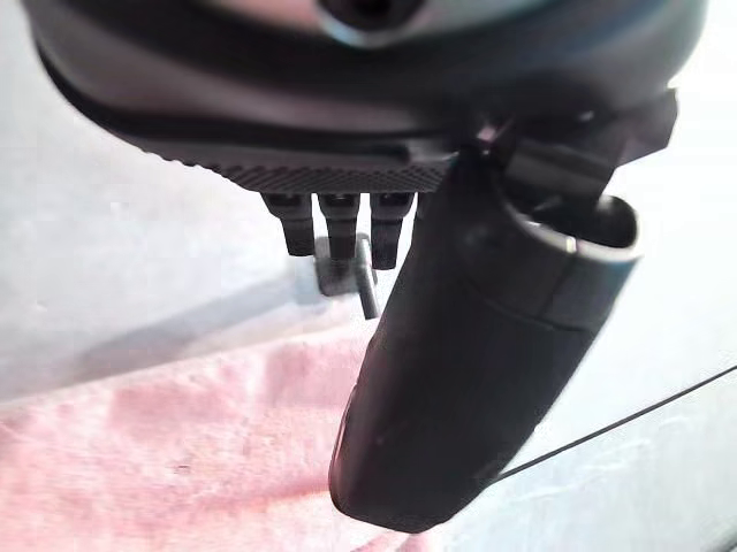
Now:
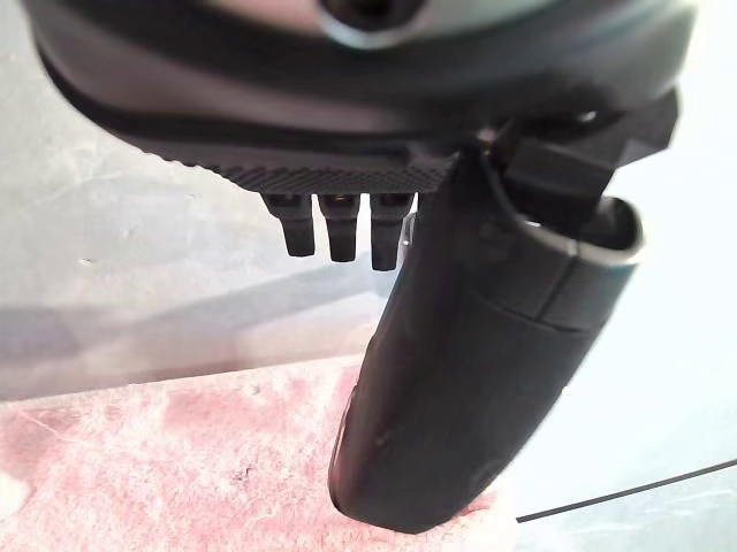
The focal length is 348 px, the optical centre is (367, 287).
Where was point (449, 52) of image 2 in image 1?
on the gripper
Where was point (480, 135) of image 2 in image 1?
on the gripper
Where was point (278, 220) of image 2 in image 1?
on the gripper
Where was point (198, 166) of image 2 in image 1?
on the gripper
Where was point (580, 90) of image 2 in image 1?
on the gripper
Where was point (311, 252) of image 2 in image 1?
on the gripper
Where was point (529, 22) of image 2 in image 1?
on the gripper
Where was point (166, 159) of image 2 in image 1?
on the gripper
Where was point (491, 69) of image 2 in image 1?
on the gripper
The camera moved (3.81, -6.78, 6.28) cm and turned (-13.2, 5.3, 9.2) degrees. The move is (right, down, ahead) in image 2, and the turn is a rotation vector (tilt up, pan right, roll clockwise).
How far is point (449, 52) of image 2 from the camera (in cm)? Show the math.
Match in image 1: it moves with the camera, so can't triangulate
Depth ~ 4.0 cm
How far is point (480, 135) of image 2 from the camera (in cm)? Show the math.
Match in image 1: it moves with the camera, so can't triangulate
Depth ~ 5.1 cm
